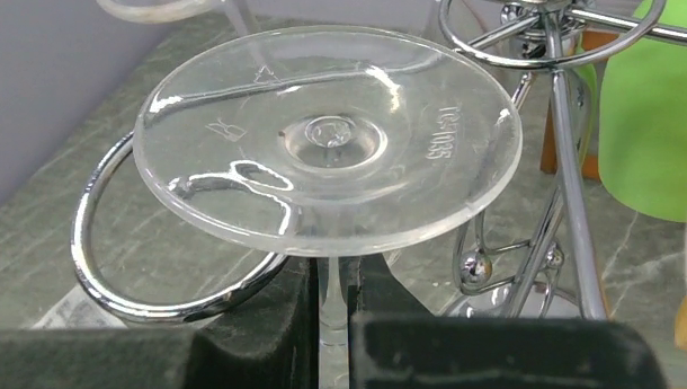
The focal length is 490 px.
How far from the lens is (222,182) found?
0.352ft

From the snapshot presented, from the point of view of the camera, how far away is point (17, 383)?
0.032m

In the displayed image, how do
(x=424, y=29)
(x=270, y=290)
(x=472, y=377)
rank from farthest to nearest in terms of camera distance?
(x=424, y=29)
(x=270, y=290)
(x=472, y=377)

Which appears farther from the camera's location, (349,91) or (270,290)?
(349,91)

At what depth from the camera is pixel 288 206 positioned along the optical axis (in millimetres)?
103

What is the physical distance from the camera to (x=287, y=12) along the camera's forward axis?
74.9 cm

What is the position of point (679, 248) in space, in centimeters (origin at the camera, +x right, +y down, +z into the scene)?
(28.1, 4.5, 39.5)

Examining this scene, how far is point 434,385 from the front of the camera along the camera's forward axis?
1.22 inches

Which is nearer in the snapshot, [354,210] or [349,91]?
[354,210]

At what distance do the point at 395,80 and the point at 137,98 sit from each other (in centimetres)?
68.6

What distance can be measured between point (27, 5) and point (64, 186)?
0.796 ft

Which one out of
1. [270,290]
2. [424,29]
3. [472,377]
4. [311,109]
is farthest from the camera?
[424,29]

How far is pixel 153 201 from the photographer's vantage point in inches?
23.17

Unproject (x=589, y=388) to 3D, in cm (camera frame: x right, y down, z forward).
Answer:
(1.6, 1.2, 3.0)

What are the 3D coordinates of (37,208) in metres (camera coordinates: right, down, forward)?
(-0.390, 0.017, 0.635)

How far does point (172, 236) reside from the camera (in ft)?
1.794

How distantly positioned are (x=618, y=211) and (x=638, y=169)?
233 mm

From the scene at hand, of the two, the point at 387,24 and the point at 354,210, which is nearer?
the point at 354,210

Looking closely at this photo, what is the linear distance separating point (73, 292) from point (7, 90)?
0.307 meters

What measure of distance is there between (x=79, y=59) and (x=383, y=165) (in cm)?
75.2

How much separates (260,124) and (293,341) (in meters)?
0.063

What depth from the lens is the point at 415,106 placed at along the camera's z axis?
120 mm

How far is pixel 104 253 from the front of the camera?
21.97 inches
